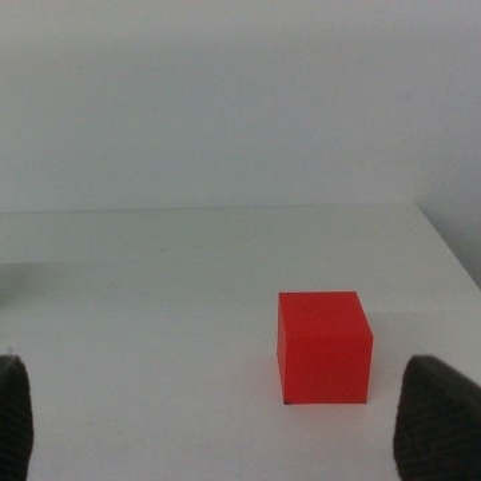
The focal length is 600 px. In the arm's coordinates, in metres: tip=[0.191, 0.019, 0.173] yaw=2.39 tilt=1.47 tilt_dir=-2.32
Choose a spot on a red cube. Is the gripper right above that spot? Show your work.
Red cube: pixel (324, 346)
Spot straight below the gripper: below the picture
Gap right in the picture ≈ 0.072 m
Gap up in the picture ≈ 0.195 m
Picture right, in the arm's axes = (cos(yaw), sin(yaw)) = (cos(2.39), sin(2.39)) = (-0.731, 0.683)
Picture up, in the arm's axes = (-sin(yaw), cos(yaw)) = (-0.683, -0.731)
Move = gap right × picture right + gap up × picture up = 0.072 × (-0.731, 0.683) + 0.195 × (-0.683, -0.731) = (-0.186, -0.093) m
Target = tip + move = (0.191, 0.019) + (-0.186, -0.093) = (0.005, -0.074) m
Length of the move = √((-0.186)² + (-0.093)²) = 0.208 m
Lined up (within 0.02 m)? 0.208 ≥ 0.02, so no
